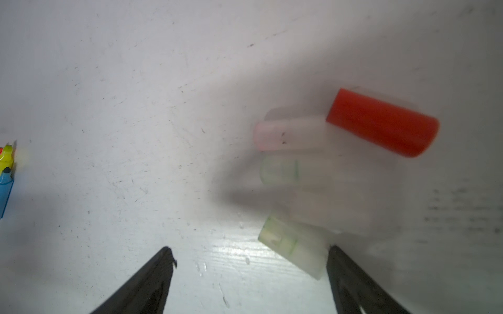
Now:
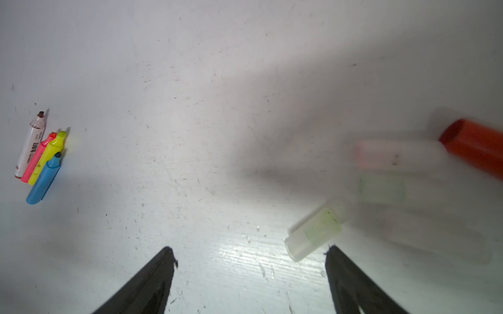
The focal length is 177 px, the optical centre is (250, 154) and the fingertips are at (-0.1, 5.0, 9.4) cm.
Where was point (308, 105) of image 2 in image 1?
[216, 92]
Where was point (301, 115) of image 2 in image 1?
[212, 102]
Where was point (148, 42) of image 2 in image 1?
[72, 43]
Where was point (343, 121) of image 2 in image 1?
[246, 104]
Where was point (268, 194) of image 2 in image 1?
[193, 187]
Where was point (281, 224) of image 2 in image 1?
[207, 216]
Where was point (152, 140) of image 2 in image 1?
[89, 145]
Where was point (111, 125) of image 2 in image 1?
[52, 133]
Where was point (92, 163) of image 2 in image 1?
[40, 175]
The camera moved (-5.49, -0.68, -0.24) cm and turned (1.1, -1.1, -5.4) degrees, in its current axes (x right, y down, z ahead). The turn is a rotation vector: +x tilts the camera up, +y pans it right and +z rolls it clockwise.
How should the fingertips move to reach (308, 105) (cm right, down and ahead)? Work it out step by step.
In image 1: (216, 92)
Lens distortion: small
With the camera's turn undone = (216, 92) rotated by (-1.1, 1.1, 5.4) degrees = (225, 93)
Disparity in x = 225 - 308 = -83 px
Pixels from centre = 225 - 250 = -25 px
Depth = (focal length · move right - pixels from centre · move ahead) / disparity = (177 · (-5.49) - (-25) · (-0.24)) / (-83) = (-971.73 - 6) / (-83) = -977.73 / (-83) = 11.8 cm
Right of the camera ≈ 3.8 cm
Down from the camera ≈ -3.1 cm
Offset = (right, down, depth) - fingertips = (3.8, -3.1, 11.8) - (-0.1, 5.0, 9.4) = (3.9, -8.1, 2.4) cm
Between the fingers? no
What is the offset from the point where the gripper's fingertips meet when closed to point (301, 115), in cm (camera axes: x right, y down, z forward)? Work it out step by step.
In image 1: (212, 102)
Lens distortion: small
With the camera's turn undone = (212, 102) rotated by (-1.1, 1.1, 5.4) degrees = (221, 103)
Disparity in x = 221 - 301 = -80 px
Pixels from centre = 221 - 250 = -29 px
Depth = (focal length · move right - pixels from centre · move ahead) / disparity = (177 · (-5.49) - (-29) · (-0.24)) / (-80) = (-971.73 - 6.96) / (-80) = -978.69 / (-80) = 12.2 cm
Right of the camera ≈ 3.5 cm
Down from the camera ≈ -2.5 cm
Offset = (right, down, depth) - fingertips = (3.5, -2.5, 12.2) - (-0.1, 5.0, 9.4) = (3.6, -7.5, 2.8) cm
Between the fingers? no
